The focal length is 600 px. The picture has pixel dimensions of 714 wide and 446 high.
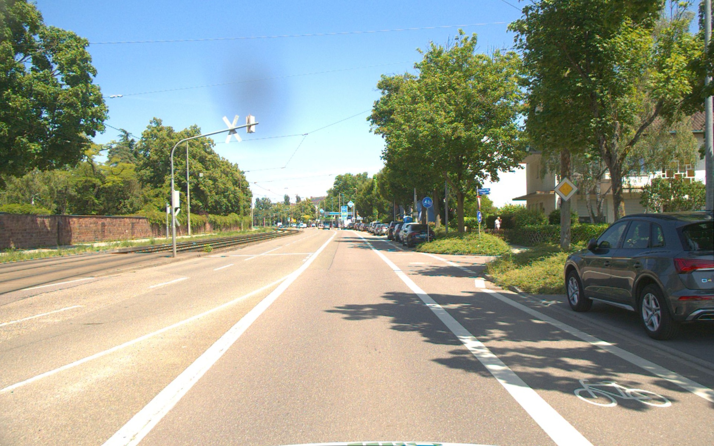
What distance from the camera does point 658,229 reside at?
8539mm

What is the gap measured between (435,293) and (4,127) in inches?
1033

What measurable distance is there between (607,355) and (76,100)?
109ft

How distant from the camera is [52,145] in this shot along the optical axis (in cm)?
3662

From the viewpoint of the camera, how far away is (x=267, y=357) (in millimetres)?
6888

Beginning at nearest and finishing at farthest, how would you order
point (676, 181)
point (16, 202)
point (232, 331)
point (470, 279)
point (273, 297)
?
point (232, 331) < point (273, 297) < point (470, 279) < point (676, 181) < point (16, 202)

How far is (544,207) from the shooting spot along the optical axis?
139 feet

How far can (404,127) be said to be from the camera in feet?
108

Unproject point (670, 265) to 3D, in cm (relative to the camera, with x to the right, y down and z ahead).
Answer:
(404, 57, 789)

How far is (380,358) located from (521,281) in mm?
8660

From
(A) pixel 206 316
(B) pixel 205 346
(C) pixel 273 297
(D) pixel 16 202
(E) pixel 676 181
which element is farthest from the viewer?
(D) pixel 16 202

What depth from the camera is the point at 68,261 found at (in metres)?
26.9

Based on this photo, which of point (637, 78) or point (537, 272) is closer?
point (537, 272)

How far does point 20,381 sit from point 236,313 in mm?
4527

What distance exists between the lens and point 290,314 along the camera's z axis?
1013cm

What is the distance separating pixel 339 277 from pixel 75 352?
10.5 metres

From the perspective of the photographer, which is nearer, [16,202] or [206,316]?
[206,316]

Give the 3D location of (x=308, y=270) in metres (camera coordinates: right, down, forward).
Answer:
(-1.79, 1.62, 19.80)

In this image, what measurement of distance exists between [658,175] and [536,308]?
3086cm

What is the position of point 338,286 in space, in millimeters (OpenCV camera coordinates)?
(-605, 1583, 14808)

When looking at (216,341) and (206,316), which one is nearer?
(216,341)

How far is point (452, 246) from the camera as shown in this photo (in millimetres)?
32514

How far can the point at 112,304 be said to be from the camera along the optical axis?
12.1m
